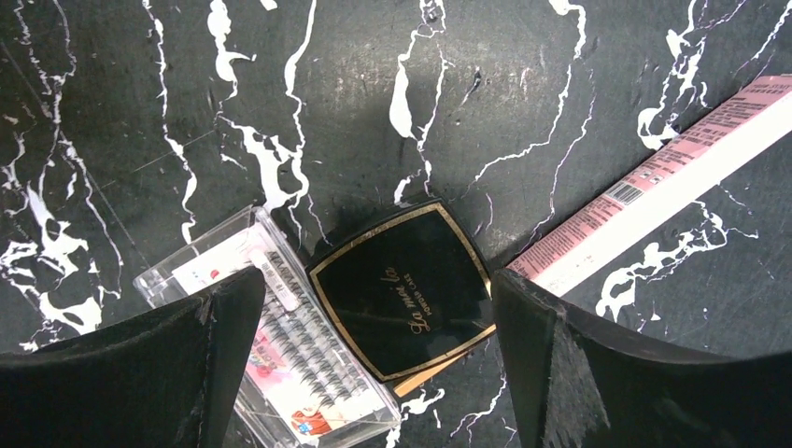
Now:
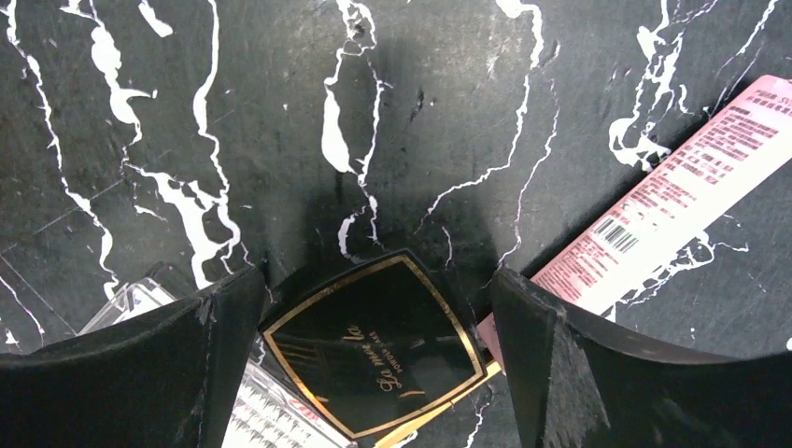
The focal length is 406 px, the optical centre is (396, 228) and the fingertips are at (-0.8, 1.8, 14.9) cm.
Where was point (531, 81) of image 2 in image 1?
[573, 70]
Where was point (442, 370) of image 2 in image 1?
[466, 315]
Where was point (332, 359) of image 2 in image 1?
[369, 299]
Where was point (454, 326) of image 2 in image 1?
[479, 272]
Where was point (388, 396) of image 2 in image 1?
[417, 339]
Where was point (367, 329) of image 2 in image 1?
[402, 272]
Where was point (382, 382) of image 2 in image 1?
[412, 324]
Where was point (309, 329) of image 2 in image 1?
[351, 270]
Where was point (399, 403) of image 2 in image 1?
[427, 347]
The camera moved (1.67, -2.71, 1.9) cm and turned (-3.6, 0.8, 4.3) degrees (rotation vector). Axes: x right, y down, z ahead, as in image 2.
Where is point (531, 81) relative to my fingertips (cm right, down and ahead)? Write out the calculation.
Same point in image 1: (573, 70)
Lens distortion: small
Without the rotation = (573, 70) rotated by (3.6, -0.8, -4.3) degrees = (558, 28)
Parallax in y = 28 - 81 = -53 px
Pixels from centre = 28 - 228 = -200 px
Depth = (focal length · move down - pixels from centre · move ahead) / parallax = (406 · (-2.71) - (-200) · 1.9) / (-53) = (-1100.26 - (-380)) / (-53) = -720.26 / (-53) = 13.6 cm
Right of the camera = (x - centre x) · depth / focal length = (531 - 396) · 13.6 / 406 = 4.5 cm
Down from the camera = (y - centre y) · depth / focal length = (81 - 228) · 13.6 / 406 = -4.9 cm
From the fingertips = (right, down, depth) - fingertips = (4.5, -4.9, 13.6) - (-0.8, 1.8, 14.9) = (5.3, -6.7, -1.3) cm
Between the fingers? no
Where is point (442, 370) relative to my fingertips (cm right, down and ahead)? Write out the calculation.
Same point in image 1: (466, 315)
Lens distortion: small
Without the rotation = (466, 315) rotated by (3.6, -0.8, -4.3) degrees = (465, 283)
Parallax in y = 283 - 370 = -87 px
Pixels from centre = 283 - 228 = 55 px
Depth = (focal length · move down - pixels from centre · move ahead) / parallax = (406 · (-2.71) - 55 · 1.9) / (-87) = (-1100.26 - 104.5) / (-87) = -1204.76 / (-87) = 13.8 cm
Right of the camera = (x - centre x) · depth / focal length = (442 - 396) · 13.8 / 406 = 1.6 cm
Down from the camera = (y - centre y) · depth / focal length = (370 - 228) · 13.8 / 406 = 4.8 cm
From the fingertips = (right, down, depth) - fingertips = (1.6, 4.8, 13.8) - (-0.8, 1.8, 14.9) = (2.4, 3.0, -1.1) cm
Between the fingers? maybe
